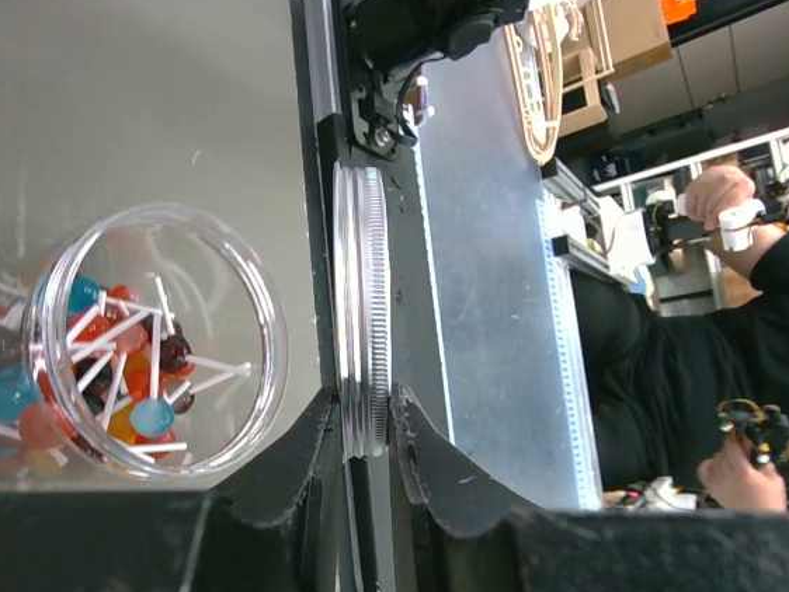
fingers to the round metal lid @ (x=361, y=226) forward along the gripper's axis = 0.020 meters
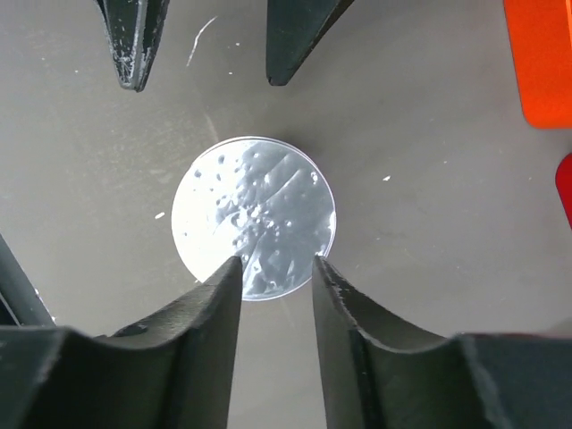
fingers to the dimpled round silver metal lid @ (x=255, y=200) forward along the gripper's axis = 0.040 meters
